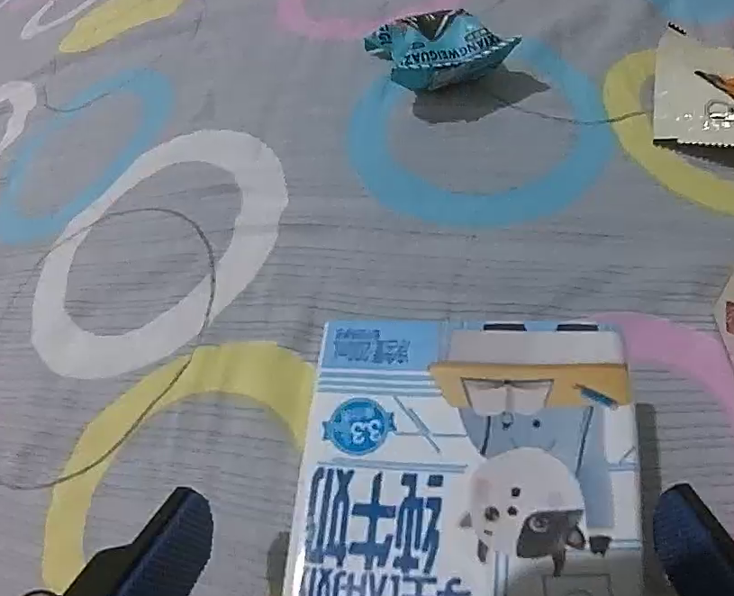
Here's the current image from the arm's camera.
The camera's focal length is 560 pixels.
How far does the camera sit from pixel x=561, y=108 in cm? 19.6 centimetres.
Which is farther from the spot the photo was taken from, pixel x=230, y=560 or pixel x=246, y=22? I think pixel x=246, y=22.
Farther one, pixel x=480, y=13 or pixel x=325, y=194? Pixel x=480, y=13 is further.
How far does the camera sit from pixel x=79, y=203 in cm? That's 21.9 centimetres.
how far is pixel x=480, y=13 from pixel x=79, y=203 in real life
Give it in cm. It's about 20.3 centimetres.
depth from camera for pixel x=507, y=149
Give it in cm. Its depth is about 18.8 centimetres.
How far would I have to move to get from pixel x=246, y=22 to pixel x=325, y=194 in a straight line in cm? Just about 14.8 centimetres.
Please determine how far apart pixel x=230, y=560 and pixel x=507, y=149 are. Give it in cm. My estimate is 16.0 centimetres.
